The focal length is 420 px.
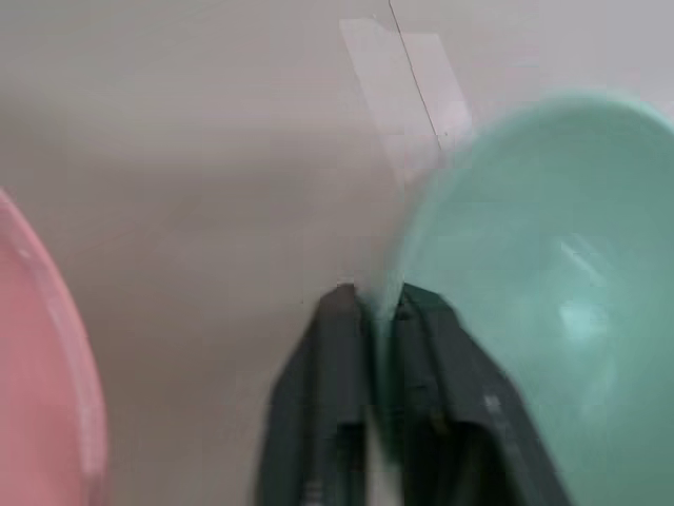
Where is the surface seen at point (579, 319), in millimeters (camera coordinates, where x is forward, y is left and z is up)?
(133, -81, -22)

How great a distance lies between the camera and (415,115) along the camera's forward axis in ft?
0.592

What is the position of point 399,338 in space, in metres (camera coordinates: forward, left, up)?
(0.071, -0.012, -0.015)

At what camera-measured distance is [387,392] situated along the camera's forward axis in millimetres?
74

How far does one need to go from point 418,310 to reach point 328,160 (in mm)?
91

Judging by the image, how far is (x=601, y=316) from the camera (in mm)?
134

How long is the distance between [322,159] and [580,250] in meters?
0.091

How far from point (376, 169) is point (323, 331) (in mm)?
104

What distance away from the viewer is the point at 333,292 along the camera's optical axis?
0.273 ft

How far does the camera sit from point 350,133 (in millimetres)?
161

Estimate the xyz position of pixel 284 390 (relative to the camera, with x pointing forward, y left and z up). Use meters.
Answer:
(0.065, 0.007, -0.022)

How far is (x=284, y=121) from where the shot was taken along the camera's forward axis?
147mm

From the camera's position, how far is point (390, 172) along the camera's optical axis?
166 millimetres

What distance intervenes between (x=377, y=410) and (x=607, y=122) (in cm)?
9.0

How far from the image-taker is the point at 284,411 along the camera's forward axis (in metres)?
0.063

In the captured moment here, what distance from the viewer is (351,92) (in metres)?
0.165
